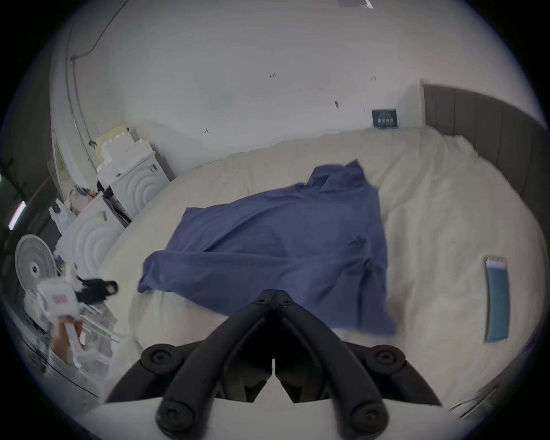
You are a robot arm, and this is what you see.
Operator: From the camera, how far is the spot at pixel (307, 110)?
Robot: 874 mm, roughly.
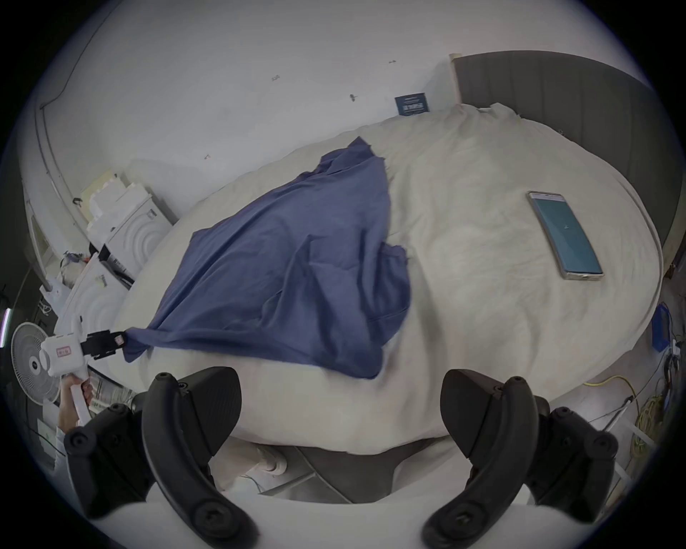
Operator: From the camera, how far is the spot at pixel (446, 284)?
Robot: 192 mm, roughly.
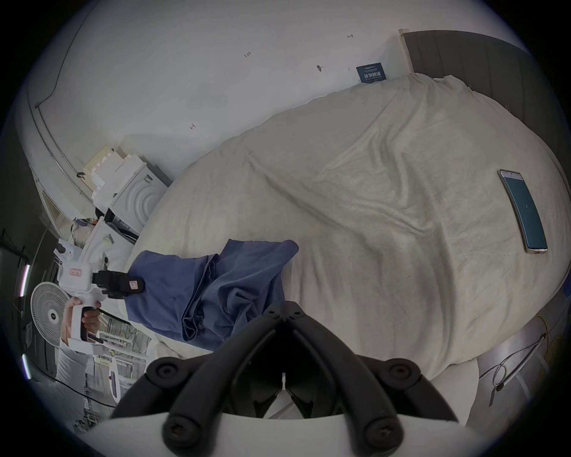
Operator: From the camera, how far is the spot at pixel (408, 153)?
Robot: 245 mm, roughly.
